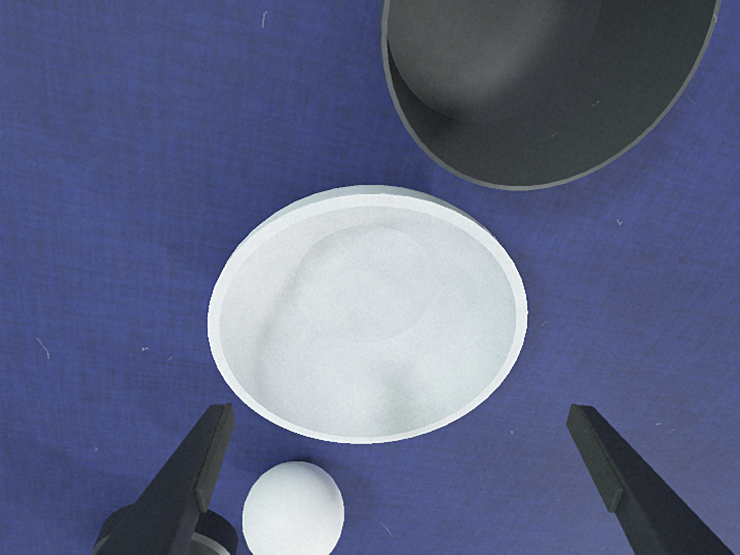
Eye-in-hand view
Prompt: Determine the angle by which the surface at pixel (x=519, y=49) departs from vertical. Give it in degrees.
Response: about 90°

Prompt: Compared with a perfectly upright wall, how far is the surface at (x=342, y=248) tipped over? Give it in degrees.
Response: about 90°

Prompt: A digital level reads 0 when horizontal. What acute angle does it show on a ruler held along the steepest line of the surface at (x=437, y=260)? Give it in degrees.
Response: about 33°

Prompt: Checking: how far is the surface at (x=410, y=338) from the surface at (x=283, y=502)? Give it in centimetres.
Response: about 11.1cm

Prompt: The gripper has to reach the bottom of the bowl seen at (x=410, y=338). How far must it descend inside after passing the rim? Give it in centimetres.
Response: about 3.6cm

